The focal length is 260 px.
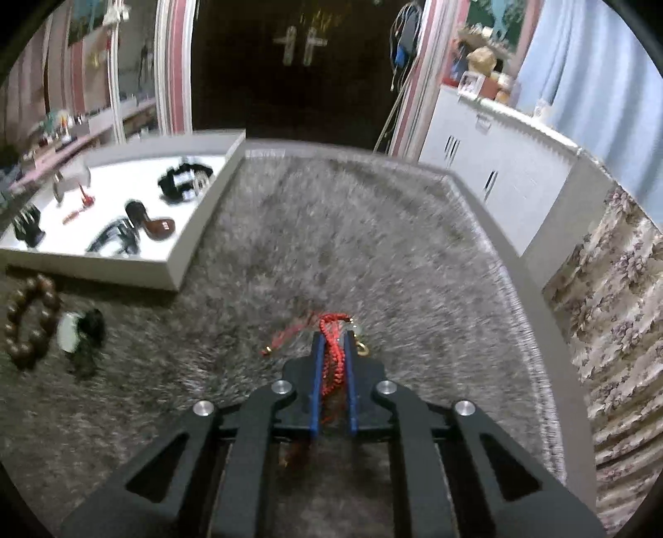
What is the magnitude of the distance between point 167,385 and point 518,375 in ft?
0.811

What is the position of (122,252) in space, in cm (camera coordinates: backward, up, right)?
(-17.0, 1.7, -18.7)

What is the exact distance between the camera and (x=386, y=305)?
0.182 meters

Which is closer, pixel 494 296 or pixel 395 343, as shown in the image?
pixel 395 343

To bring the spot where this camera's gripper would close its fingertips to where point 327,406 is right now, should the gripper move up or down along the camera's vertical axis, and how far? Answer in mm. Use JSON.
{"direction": "down", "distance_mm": 37}

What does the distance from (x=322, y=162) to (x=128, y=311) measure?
28.6cm

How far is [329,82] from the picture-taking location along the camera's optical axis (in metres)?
1.306

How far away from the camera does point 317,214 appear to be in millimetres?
242

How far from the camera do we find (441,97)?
1.087 meters

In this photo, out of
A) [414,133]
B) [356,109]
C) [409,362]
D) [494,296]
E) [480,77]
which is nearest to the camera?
[409,362]

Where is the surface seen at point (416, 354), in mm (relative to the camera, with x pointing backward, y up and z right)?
(-157, -55, 56)

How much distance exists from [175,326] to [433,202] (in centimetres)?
30.8

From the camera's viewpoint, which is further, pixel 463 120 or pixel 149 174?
pixel 463 120

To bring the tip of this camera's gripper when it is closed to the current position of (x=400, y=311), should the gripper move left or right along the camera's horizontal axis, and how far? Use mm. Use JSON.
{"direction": "right", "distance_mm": 48}

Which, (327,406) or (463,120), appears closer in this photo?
(327,406)

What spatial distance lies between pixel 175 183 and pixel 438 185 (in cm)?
34.7

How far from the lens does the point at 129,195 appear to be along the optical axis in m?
0.226

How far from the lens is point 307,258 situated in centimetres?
20.1

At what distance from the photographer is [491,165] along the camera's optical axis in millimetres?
786

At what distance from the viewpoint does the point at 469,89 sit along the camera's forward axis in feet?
2.901

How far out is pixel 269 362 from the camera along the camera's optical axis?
0.139m

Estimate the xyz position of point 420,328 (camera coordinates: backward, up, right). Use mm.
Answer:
(-172, -41, 63)

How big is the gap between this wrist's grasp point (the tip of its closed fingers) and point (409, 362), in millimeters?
58

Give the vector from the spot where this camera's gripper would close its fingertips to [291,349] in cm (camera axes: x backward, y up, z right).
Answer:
(-1.9, -1.0, -2.6)

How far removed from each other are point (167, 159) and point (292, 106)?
146.5cm

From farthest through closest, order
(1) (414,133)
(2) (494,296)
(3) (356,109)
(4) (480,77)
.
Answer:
(3) (356,109) → (1) (414,133) → (4) (480,77) → (2) (494,296)

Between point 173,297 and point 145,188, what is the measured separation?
0.611 ft
